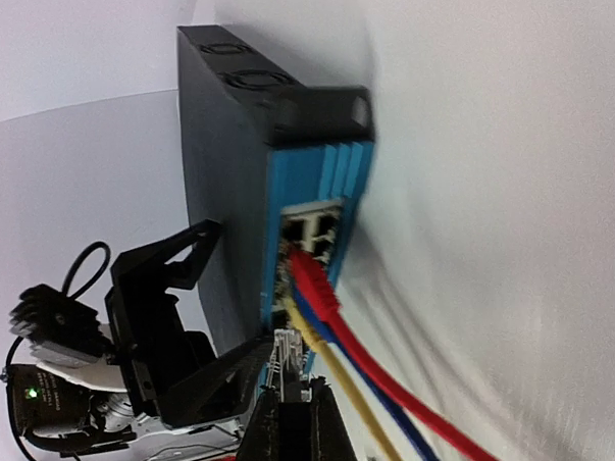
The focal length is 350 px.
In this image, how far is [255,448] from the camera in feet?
0.211

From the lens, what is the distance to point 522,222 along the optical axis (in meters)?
0.081

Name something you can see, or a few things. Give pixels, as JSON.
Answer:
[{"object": "clear plug", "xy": [291, 360]}]

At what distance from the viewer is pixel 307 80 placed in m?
0.175

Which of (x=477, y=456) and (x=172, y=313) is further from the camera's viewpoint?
(x=172, y=313)

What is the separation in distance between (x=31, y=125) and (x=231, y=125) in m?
0.904

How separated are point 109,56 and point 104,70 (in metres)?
0.067

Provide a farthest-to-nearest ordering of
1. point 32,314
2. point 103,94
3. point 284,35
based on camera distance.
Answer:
1. point 103,94
2. point 284,35
3. point 32,314

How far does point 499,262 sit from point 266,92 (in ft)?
0.411

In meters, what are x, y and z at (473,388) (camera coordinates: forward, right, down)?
(0.105, 0.058, 0.055)

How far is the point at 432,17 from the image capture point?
9.1 centimetres

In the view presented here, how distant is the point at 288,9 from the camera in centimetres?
17.7

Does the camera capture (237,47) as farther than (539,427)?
Yes

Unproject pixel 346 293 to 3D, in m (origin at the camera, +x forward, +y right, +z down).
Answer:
(0.182, 0.020, 0.033)

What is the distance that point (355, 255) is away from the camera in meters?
0.166

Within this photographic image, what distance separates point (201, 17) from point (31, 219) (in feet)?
2.267

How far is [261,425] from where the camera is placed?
0.073m

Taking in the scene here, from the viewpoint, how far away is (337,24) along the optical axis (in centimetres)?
13.9
